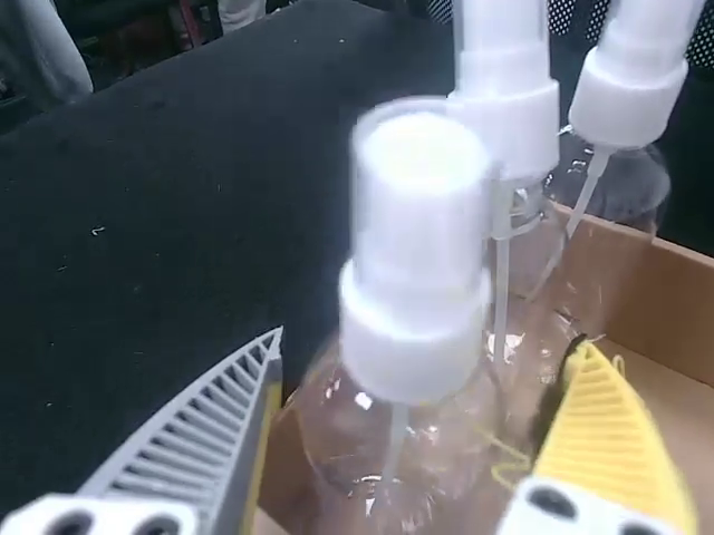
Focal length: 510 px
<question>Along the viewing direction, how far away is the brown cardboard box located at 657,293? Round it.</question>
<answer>19 centimetres</answer>
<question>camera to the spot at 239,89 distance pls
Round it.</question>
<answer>41 centimetres</answer>
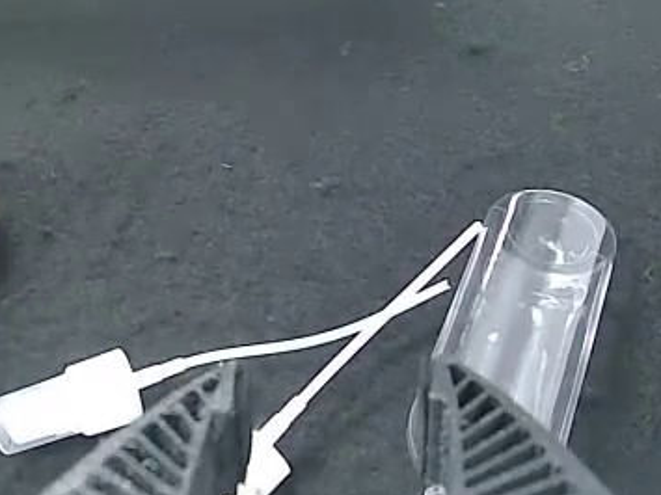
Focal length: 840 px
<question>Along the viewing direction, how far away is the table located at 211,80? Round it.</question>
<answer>38 centimetres</answer>
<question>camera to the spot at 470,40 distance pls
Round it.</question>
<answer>38 centimetres</answer>
